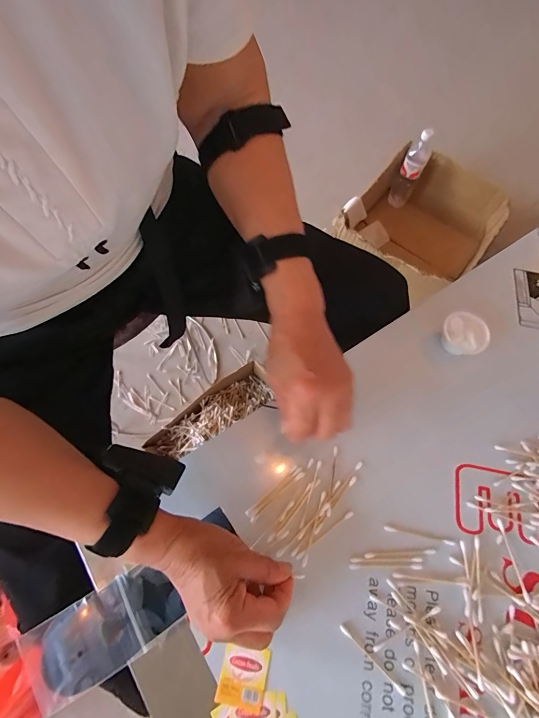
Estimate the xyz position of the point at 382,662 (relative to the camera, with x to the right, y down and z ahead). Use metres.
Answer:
(0.102, 0.274, 0.315)

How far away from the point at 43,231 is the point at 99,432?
0.281 m

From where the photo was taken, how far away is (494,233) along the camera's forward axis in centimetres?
97.1

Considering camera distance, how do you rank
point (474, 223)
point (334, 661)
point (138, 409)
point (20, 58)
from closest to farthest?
1. point (20, 58)
2. point (334, 661)
3. point (138, 409)
4. point (474, 223)

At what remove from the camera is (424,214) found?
1100 millimetres

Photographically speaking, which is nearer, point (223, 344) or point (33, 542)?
point (33, 542)

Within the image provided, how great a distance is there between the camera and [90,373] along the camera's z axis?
0.396 m

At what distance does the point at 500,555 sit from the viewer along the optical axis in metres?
0.350

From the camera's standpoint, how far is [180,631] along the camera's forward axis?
0.317 metres

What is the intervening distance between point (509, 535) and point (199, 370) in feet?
2.261

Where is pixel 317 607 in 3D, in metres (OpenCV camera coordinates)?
(0.045, 0.234, 0.328)

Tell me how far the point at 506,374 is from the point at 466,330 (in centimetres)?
7.7

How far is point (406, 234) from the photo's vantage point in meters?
1.140

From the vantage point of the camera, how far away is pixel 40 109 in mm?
165

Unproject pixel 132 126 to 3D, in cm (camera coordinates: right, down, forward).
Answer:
(-7.6, -12.9, 19.4)

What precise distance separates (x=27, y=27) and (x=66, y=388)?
0.975ft

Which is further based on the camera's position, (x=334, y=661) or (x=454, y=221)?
(x=454, y=221)

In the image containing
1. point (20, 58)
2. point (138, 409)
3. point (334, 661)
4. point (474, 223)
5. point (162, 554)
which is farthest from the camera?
point (474, 223)

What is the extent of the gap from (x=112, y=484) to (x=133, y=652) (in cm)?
16.0

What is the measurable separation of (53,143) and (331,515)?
14.47 inches

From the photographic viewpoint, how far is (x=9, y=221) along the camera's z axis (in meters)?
0.182

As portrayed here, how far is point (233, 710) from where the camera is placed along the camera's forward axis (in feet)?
0.973
